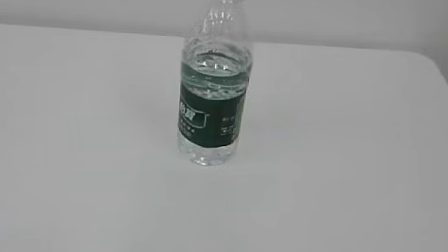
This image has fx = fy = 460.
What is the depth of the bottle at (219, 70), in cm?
38.7
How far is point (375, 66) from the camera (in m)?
0.583
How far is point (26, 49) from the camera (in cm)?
55.6
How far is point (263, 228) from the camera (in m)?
0.394
